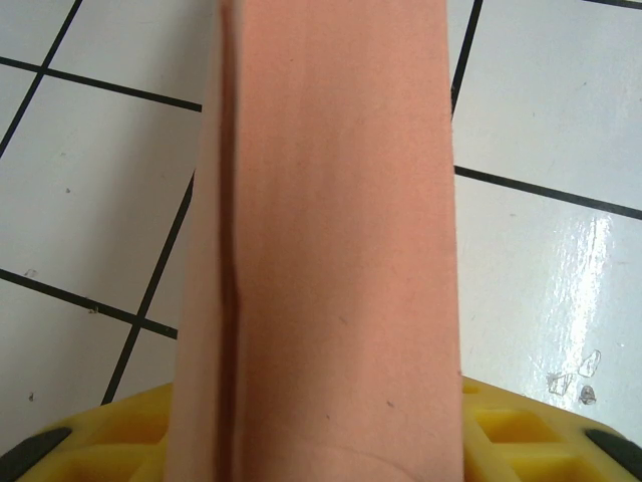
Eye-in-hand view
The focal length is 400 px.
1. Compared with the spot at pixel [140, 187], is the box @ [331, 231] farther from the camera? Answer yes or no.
no
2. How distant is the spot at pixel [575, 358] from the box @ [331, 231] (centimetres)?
14 cm
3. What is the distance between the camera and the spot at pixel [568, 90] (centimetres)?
17 cm
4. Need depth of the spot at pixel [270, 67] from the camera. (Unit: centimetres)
7 cm
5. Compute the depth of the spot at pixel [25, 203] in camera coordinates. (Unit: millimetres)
182 mm
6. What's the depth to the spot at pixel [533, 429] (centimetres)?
7 cm
